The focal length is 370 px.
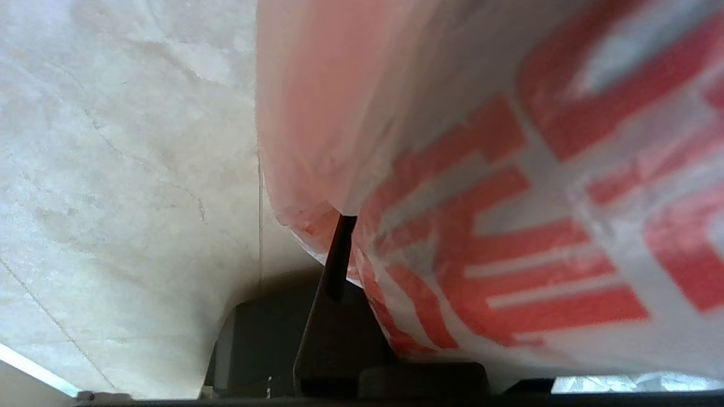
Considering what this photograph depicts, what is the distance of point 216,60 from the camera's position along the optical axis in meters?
0.308

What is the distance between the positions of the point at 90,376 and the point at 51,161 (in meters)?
0.550

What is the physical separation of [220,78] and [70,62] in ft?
0.369

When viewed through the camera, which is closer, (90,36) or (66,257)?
(90,36)

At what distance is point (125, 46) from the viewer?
29.0cm

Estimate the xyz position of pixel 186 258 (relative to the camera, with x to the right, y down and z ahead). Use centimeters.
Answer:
(-23.4, 6.7, 48.9)

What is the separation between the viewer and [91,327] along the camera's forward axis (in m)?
0.578

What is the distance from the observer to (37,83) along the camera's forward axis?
0.988 feet

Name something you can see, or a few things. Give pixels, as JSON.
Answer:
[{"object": "plastic film", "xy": [481, 225]}]

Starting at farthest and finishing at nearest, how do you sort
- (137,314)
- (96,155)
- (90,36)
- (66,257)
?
(137,314) > (66,257) > (96,155) > (90,36)

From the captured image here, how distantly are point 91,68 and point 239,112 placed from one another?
11.8 cm

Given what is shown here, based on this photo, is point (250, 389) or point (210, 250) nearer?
point (250, 389)

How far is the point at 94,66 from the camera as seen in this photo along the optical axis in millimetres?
298

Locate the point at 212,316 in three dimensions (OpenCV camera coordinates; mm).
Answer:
(-248, 180, 608)

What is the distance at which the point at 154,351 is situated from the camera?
666 mm

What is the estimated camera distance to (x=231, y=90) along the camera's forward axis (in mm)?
329

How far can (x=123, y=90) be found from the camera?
0.315 meters

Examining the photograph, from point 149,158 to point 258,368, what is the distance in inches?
10.07
